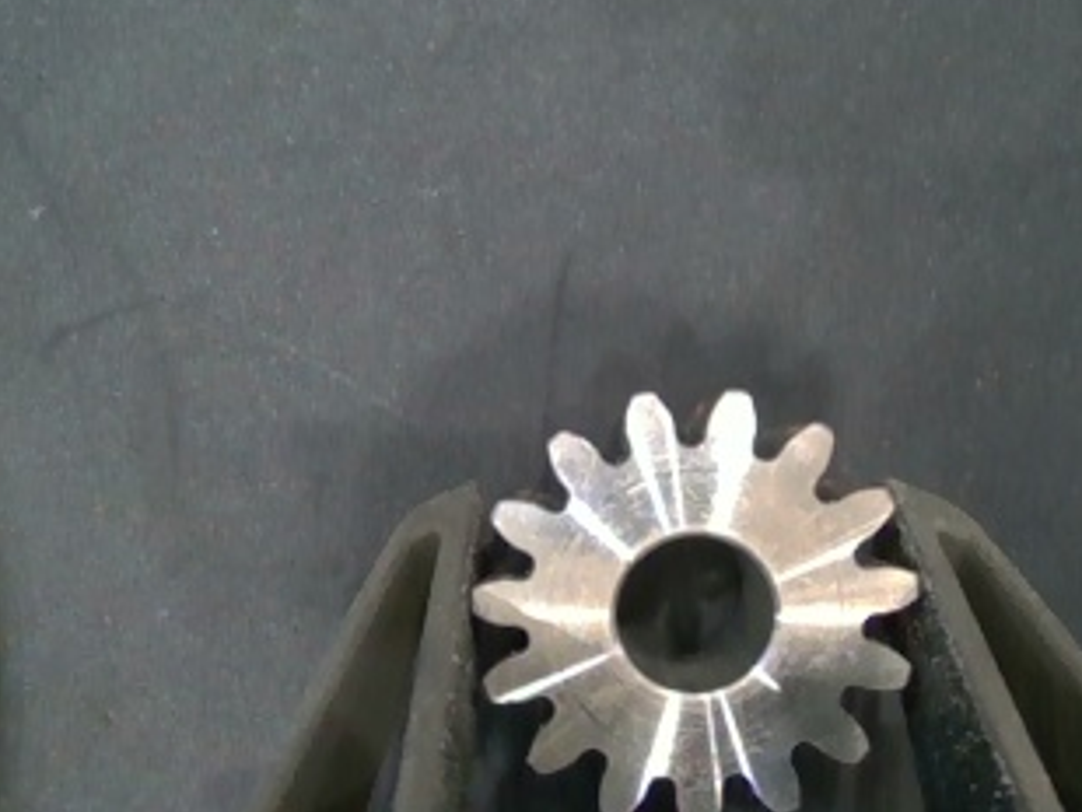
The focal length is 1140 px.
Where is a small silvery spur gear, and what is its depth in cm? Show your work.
Pixel: (691, 607)
Edges: (664, 780), (732, 394)
Size in the image = sqrt((732 - 664)^2 + (780 - 394)^2) = 392 px
Physical size ≈ 3.6 cm
Distance from the camera = focal length * physical size / size in the image = 1140 * 3.6 / 392 = 10.5 cm
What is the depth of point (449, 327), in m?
0.128
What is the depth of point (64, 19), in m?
0.125
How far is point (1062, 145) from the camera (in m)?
0.124
